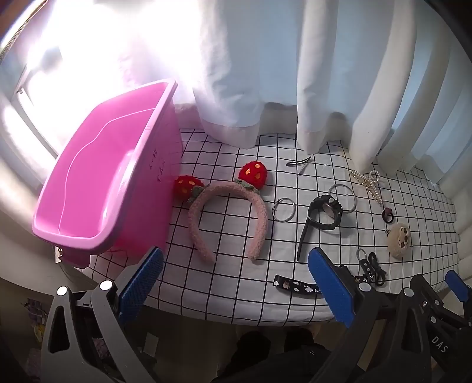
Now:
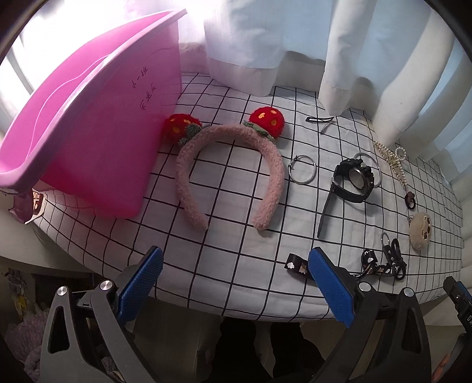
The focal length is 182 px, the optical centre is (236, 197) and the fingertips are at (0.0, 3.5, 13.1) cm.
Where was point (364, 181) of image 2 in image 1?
[334, 213]
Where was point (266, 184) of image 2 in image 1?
[255, 225]
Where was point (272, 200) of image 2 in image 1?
[259, 238]
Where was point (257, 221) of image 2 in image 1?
[249, 254]
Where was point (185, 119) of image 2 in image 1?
[190, 181]
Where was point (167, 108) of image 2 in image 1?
[174, 168]
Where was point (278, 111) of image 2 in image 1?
[262, 164]
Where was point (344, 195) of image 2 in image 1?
[318, 226]
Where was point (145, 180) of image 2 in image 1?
[165, 229]
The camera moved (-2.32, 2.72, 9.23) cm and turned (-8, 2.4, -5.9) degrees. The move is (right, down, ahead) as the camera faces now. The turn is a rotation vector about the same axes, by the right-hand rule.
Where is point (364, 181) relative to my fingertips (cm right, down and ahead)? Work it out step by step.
Match in image 1: (334, 213)
Lens distortion: too large to triangulate
Estimated depth ≈ 22.1 cm
Right of the camera ≈ 19.1 cm
Down from the camera ≈ -2.3 cm
From the fingertips = (right, down, depth) - fingertips = (19.1, -2.3, 22.1) - (0.0, 3.5, 13.1) = (19.1, -5.8, 9.0) cm
Would closing now pinch that exact spot? no
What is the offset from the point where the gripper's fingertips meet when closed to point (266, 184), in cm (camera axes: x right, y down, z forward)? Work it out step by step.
Match in image 1: (255, 225)
Lens distortion: small
Corrected for the turn = (255, 225) rotated by (8, -2.4, 5.9) degrees = (246, 201)
Parallax in x = 246 - 266 = -20 px
Pixels from centre = 246 - 236 = 10 px
Depth = (focal length * move right - pixels from centre * move ahead) / parallax = (182 * (-2.32) - 10 * 9.23) / (-20) = (-422.24 - 92.3) / (-20) = -514.54 / (-20) = 25.7 cm
Right of the camera = (x - centre x) * depth / focal length = (266 - 236) * 25.7 / 182 = 4.2 cm
Down from the camera = (y - centre y) * depth / focal length = (184 - 197) * 25.7 / 182 = -1.8 cm
From the fingertips = (right, down, depth) - fingertips = (4.2, -1.8, 25.7) - (0.0, 3.5, 13.1) = (4.2, -5.3, 12.6) cm
Would closing now pinch that exact spot? no
